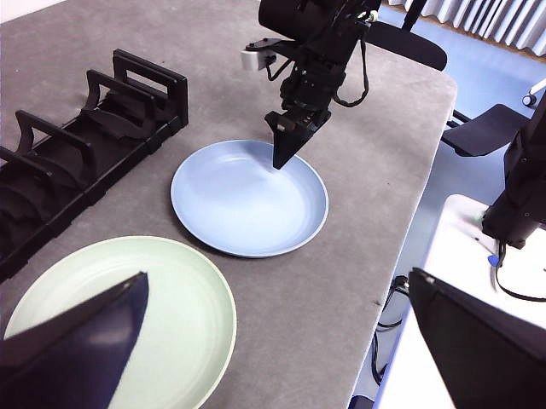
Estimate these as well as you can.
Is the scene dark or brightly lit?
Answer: Brightly lit.
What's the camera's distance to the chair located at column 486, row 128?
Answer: 1.374 metres
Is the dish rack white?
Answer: No, the rack is black.
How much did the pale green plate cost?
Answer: The photo can't show what the plate cost.
